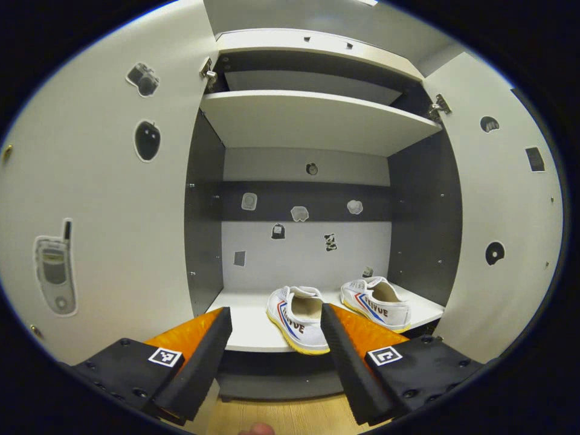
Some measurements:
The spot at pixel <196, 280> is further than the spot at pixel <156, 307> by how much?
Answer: 0.164 metres
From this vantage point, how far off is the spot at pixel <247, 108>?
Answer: 0.315 metres
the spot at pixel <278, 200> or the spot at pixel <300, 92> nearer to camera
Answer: the spot at pixel <300, 92>
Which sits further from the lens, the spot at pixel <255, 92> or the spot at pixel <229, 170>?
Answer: the spot at pixel <229, 170>
